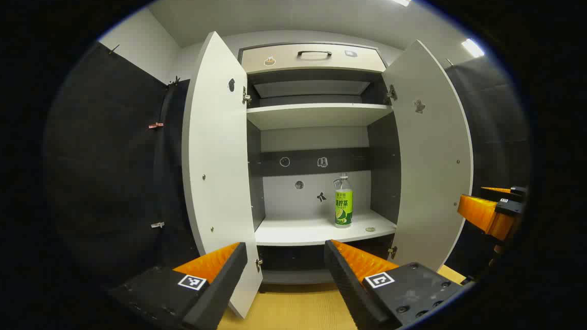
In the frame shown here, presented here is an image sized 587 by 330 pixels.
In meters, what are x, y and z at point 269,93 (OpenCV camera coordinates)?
(-0.102, -0.360, 0.651)

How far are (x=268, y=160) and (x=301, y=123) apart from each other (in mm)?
233

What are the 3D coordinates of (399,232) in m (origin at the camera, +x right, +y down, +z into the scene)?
(0.342, 0.240, 0.401)

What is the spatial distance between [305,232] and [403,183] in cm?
37.0

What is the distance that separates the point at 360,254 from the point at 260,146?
643 millimetres

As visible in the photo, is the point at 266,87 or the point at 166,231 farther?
the point at 166,231

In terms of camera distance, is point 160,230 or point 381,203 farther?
point 160,230

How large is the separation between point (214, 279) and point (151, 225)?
1.015 metres

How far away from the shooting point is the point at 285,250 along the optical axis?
2.241 ft

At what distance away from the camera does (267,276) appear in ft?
1.544

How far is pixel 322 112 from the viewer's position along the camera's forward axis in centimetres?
50.8

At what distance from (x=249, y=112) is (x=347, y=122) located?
0.407 metres

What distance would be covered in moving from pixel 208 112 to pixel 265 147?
0.470m

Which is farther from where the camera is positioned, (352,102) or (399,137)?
(352,102)

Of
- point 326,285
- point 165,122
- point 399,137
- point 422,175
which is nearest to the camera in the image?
point 422,175

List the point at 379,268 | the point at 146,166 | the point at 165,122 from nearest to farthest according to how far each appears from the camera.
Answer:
the point at 379,268 < the point at 146,166 < the point at 165,122

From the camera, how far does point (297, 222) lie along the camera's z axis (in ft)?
2.013

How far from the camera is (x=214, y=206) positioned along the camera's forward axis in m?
0.248

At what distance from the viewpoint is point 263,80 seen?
1.661 feet

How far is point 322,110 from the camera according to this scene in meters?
0.492

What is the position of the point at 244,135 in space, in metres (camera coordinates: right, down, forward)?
(-0.134, -0.092, 0.427)

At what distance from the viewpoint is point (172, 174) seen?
2.640 feet

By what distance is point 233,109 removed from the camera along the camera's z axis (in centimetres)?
35.4
